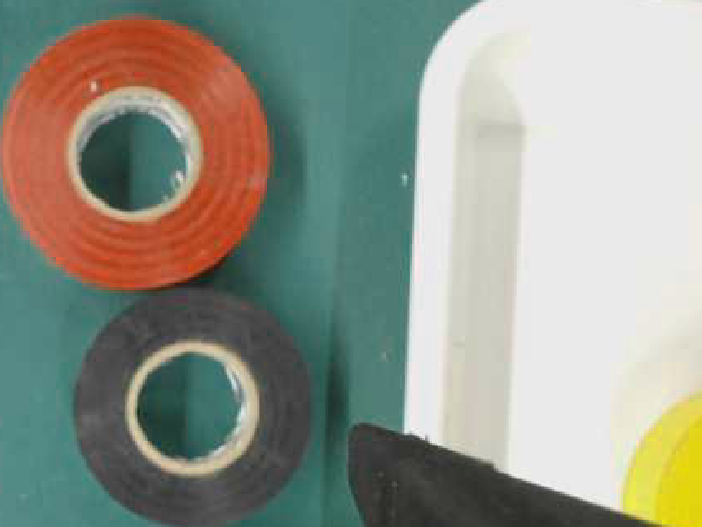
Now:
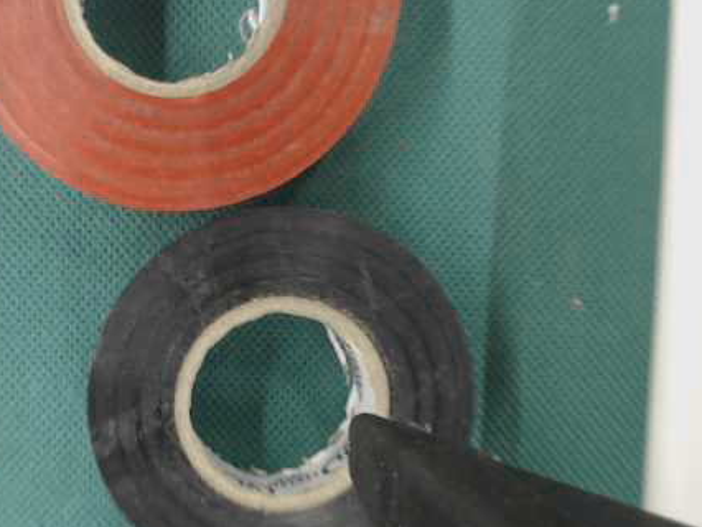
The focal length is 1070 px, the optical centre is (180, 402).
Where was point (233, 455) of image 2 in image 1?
[162, 439]
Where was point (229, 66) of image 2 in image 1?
[165, 204]
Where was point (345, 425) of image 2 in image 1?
[236, 429]
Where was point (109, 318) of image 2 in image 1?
[88, 352]
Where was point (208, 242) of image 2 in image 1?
[150, 308]
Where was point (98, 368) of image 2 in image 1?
[79, 384]
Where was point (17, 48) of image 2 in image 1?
[39, 190]
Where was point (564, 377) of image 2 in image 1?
[376, 403]
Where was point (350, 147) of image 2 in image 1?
[241, 255]
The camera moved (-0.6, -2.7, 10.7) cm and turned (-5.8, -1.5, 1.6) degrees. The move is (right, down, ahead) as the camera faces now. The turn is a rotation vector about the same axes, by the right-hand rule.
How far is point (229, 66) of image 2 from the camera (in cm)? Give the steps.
Same point in image 1: (165, 204)
Lens distortion: small
Corrected for the turn = (165, 204) rotated by (5.8, 1.5, -1.6) degrees = (186, 90)
Shift in x = 186 - 229 = -43 px
Pixels from centre = 186 - 180 = 6 px
Depth = (focal length · move right - pixels from centre · move ahead) / shift = (1070 · (-0.6) - 6 · 10.7) / (-43) = (-642 - 64.2) / (-43) = -706.2 / (-43) = 16.4 cm
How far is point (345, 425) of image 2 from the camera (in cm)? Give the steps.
Same point in image 1: (236, 429)
Lens distortion: small
Corrected for the turn = (236, 429) rotated by (5.8, 1.5, -1.6) degrees = (264, 319)
Shift in y = 319 - 425 = -106 px
Pixels from centre = 319 - 402 = -83 px
Depth = (focal length · move down - pixels from centre · move ahead) / shift = (1070 · (-2.7) - (-83) · 10.7) / (-106) = (-2889 - (-888.1)) / (-106) = -2000.9 / (-106) = 18.9 cm
